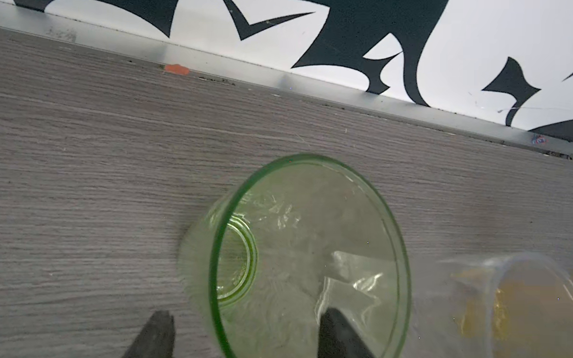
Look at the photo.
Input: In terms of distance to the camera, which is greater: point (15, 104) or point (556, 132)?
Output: The more distant is point (556, 132).
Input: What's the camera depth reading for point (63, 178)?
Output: It's roughly 0.201 m from the lens.
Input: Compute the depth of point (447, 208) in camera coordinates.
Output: Estimated at 0.370 m.
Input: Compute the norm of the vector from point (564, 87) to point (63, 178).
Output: Looks like 0.504 m.
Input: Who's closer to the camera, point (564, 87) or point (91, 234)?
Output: Point (91, 234) is the nearer one.
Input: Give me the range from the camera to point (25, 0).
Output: 0.214 m from the camera.
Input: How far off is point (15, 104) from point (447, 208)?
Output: They're about 0.399 m apart.
